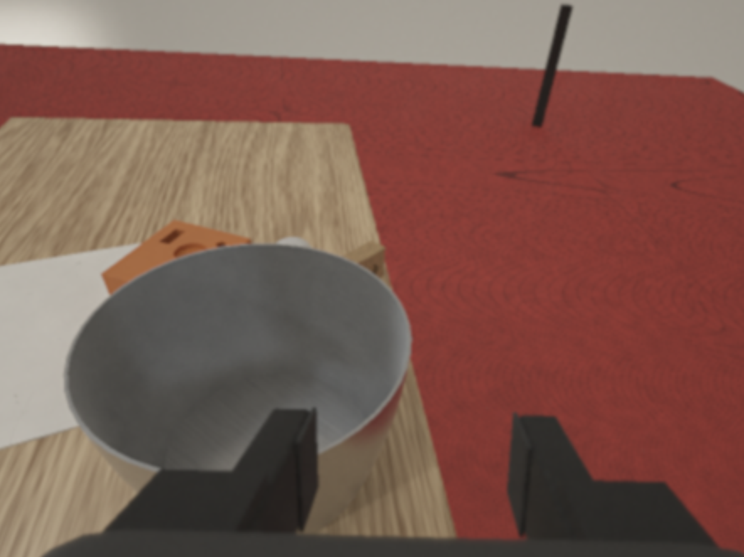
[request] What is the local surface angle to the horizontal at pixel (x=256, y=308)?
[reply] Around 80 degrees
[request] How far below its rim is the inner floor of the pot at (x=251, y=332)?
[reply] Around 124 millimeters
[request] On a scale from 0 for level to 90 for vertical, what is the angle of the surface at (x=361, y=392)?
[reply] Around 75 degrees
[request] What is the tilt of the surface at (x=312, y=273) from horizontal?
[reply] Around 85 degrees
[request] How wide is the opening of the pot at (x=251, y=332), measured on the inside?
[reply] Around 195 millimeters
